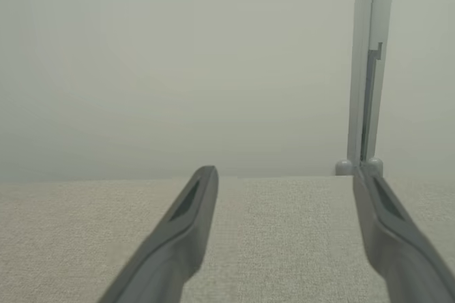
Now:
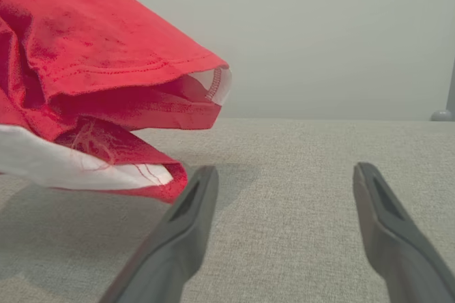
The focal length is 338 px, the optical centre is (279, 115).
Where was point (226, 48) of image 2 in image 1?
[147, 109]
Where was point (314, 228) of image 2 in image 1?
[208, 282]
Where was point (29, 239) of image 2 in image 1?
out of view
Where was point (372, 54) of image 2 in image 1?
[280, 114]
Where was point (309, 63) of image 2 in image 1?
[226, 122]
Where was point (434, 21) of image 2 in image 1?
[329, 87]
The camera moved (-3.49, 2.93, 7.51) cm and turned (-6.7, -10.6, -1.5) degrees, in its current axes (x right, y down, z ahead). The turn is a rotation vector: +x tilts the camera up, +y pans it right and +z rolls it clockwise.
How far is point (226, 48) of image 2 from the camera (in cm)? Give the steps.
In image 1: (147, 109)
Lens distortion: small
With the camera's turn undone = (147, 109) rotated by (6.7, 10.6, 1.5) degrees = (215, 68)
Shift in y = 68 − 48 = 20 px
Pixels from centre = 68 − 115 = -47 px
Depth = (focal length × move down − pixels from centre × move ahead) ÷ shift = (338 × 2.93 − (-47) × 7.51) ÷ 20 = (990.34 − (-352.97)) ÷ 20 = 1343.31 ÷ 20 = 67.2 cm
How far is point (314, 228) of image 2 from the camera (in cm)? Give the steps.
In image 1: (208, 282)
Lens distortion: small
With the camera's turn undone = (208, 282) rotated by (6.7, 10.6, 1.5) degrees = (270, 231)
Shift in x = 270 − 314 = -44 px
Pixels from centre = 270 − 279 = -9 px
Depth = (focal length × move right − pixels from centre × move ahead) ÷ shift = (338 × (-3.49) − (-9) × 7.51) ÷ (-44) = (-1179.62 − (-67.59)) ÷ (-44) = -1112.03 ÷ (-44) = 25.3 cm
